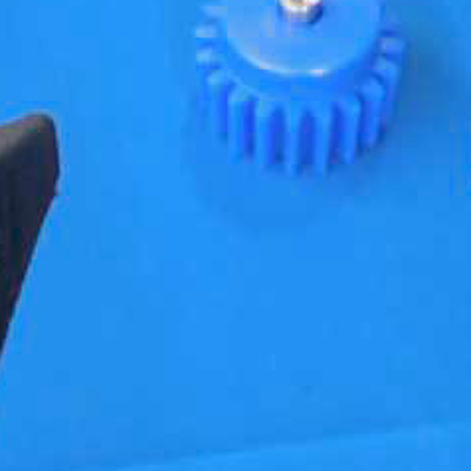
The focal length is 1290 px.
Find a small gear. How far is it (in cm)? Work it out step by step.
Location: (297, 48)
Endpoints: (196, 60), (402, 60)
Span in pixels = 402 - 196 = 206 px
Real span ≈ 6.4 cm
Depth = focal length × real span / span in pixels = 1290 × 6.4 / 206 = 40.1 cm
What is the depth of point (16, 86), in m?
0.423
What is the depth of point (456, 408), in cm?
36.3
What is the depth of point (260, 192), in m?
0.403
